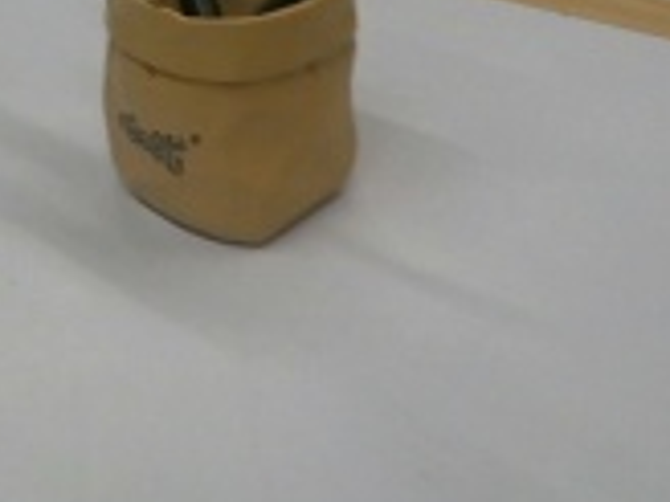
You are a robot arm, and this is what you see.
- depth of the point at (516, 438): 22.3 cm
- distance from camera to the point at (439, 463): 21.6 cm
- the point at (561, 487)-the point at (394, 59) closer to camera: the point at (561, 487)
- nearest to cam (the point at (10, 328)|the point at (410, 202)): the point at (10, 328)
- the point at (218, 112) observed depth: 24.9 cm
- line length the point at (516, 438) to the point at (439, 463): 2.1 cm
